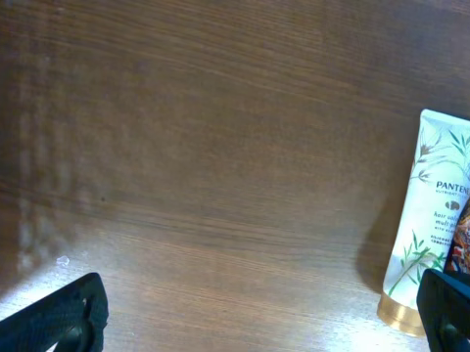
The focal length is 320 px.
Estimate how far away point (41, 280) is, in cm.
34.7
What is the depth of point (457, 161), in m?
0.29
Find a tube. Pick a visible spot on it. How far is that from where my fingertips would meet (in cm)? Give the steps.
Where the fingertips would meet: pixel (261, 289), depth ≈ 9.5 cm
Tube: pixel (455, 141), depth ≈ 29.7 cm
Forward = object depth - fingertip depth = 29.7 - 9.5 = 20.2 cm
Right of the fingertips ≈ 18.0 cm
Down from the fingertips ≈ -6.7 cm
Straight-line distance = √(forward² + right² + down²) = √(20.2² + 18.0² + (-6.7)²) = 27.9 cm
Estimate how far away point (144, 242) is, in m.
0.34
